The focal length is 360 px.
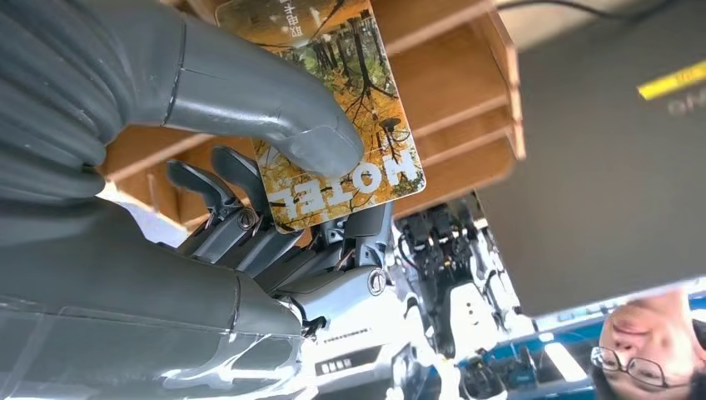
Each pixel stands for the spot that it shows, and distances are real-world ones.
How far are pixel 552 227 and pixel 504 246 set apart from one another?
1.44 inches

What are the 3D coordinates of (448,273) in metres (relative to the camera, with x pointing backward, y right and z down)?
(-2.202, 0.593, 0.427)

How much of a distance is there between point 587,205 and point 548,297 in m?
0.07

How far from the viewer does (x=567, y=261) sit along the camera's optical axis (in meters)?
0.25

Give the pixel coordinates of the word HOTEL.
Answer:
(366, 177)

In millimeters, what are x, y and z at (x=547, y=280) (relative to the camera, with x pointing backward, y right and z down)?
(-249, 137, 53)

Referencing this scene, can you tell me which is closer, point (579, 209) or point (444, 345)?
point (579, 209)

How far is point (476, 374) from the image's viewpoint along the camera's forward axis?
208.0cm

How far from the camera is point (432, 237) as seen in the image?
7.357 ft

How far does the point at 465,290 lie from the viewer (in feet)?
6.81

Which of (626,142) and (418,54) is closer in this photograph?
(418,54)

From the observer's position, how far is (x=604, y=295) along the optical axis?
234 mm

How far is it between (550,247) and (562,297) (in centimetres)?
3.5

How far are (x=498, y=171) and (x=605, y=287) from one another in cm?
11.0

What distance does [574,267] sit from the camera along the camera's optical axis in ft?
0.81

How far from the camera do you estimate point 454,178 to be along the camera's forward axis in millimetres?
227

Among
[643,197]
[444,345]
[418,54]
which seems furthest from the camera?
[444,345]

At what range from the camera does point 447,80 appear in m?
0.17
